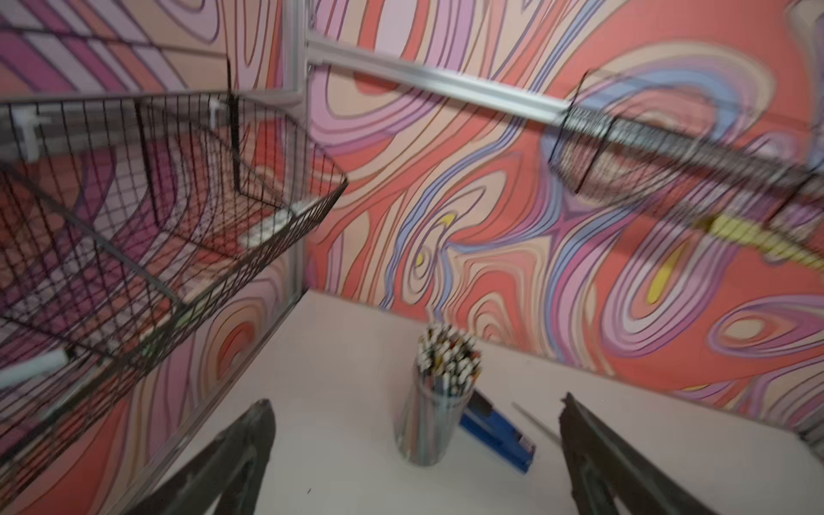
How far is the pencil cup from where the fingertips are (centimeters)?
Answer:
30.4 centimeters
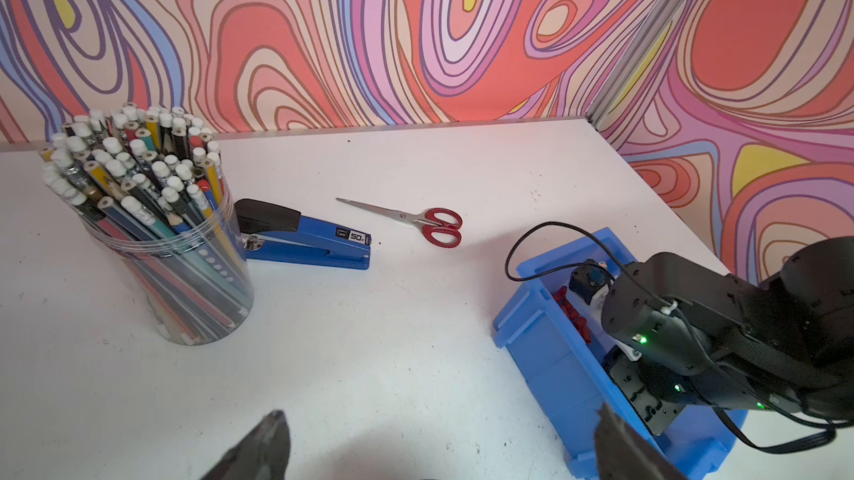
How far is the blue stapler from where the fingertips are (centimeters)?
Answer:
32.6 centimeters
